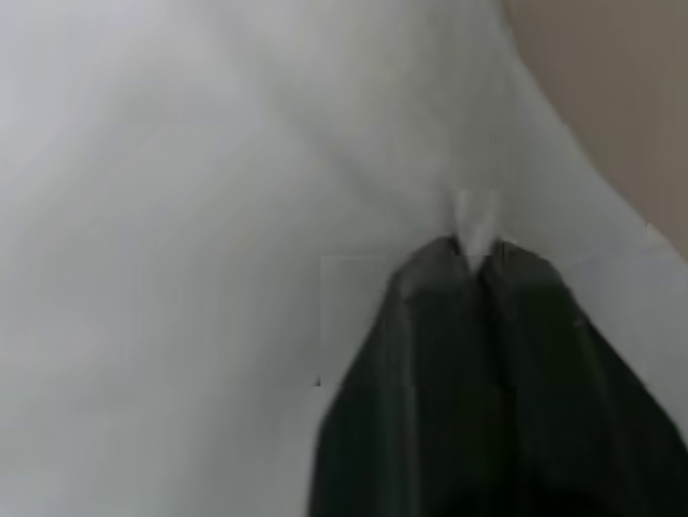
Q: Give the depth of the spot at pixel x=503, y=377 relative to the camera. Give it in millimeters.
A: 71 millimetres
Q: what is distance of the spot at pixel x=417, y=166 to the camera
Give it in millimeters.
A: 96 millimetres
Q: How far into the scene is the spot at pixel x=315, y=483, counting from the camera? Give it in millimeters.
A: 67 millimetres
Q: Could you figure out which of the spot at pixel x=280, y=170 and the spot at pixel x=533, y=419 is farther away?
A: the spot at pixel x=280, y=170
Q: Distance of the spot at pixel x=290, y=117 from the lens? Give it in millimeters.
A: 93 millimetres
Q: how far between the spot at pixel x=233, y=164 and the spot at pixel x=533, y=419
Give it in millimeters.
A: 49 millimetres
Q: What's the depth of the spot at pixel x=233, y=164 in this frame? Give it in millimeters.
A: 97 millimetres
